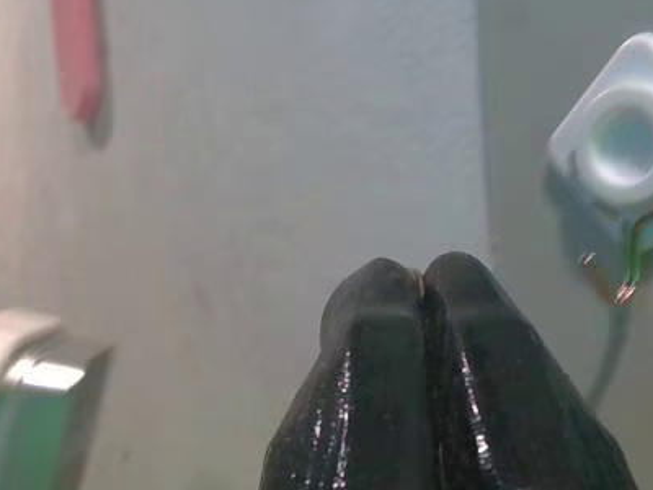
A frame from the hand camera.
* **farther from camera (pixel (389, 265) vs the empty hook at (647, 149)):** the empty hook at (647, 149)
* **camera range to pixel (395, 48):** 0.225 metres
* **distance from pixel (387, 12) to the empty hook at (647, 149):** 0.113 metres
* **depth order pixel (216, 139) vs pixel (353, 436) - farther:** pixel (216, 139)
* **pixel (278, 67) camera distance:** 0.291 metres
